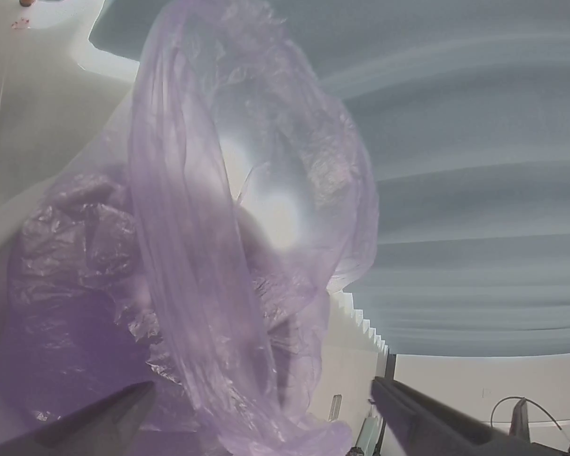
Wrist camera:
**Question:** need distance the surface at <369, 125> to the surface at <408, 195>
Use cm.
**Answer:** 19.3 centimeters

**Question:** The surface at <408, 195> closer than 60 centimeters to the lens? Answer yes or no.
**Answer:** yes

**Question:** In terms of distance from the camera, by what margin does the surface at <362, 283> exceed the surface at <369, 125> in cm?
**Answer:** 51.9 centimeters

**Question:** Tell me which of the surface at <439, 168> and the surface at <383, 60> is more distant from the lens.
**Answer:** the surface at <439, 168>

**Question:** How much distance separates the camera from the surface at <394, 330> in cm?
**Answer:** 132.6 centimeters

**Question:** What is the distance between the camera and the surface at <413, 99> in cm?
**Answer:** 29.4 centimeters

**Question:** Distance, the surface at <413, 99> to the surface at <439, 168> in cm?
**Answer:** 9.8 centimeters

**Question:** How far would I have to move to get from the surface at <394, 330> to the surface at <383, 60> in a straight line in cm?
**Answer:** 146.4 centimeters

